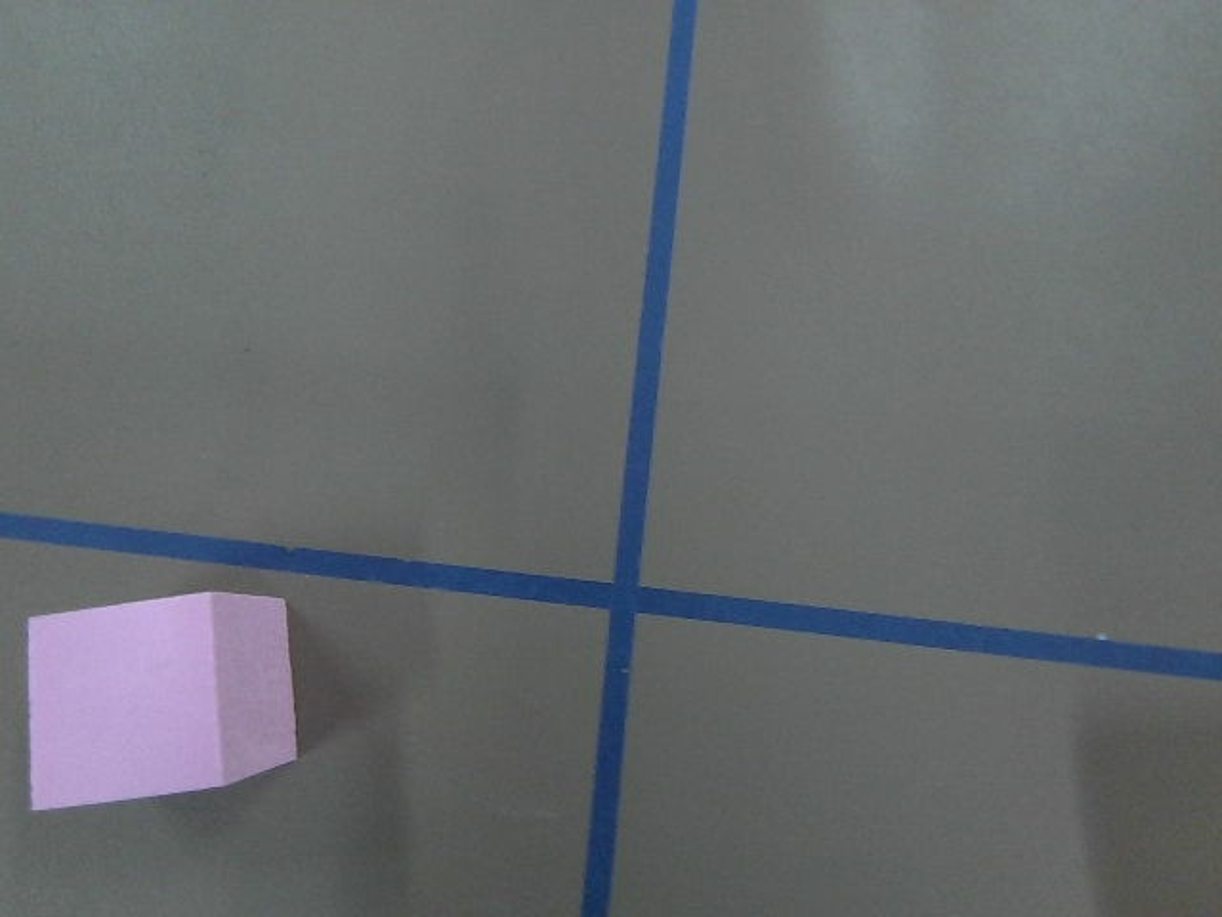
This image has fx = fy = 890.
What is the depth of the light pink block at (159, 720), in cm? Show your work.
Physical span ~ 6.0 cm
Endpoints: (145, 602), (169, 791)
Apparent span = sqrt((169 - 145)**2 + (791 - 602)**2) = 191 px
Depth = focal length * physical span / apparent span = 890 * 6.0 / 191 = 28.0 cm
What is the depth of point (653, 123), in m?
0.368
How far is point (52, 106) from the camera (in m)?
0.385
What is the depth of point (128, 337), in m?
0.366
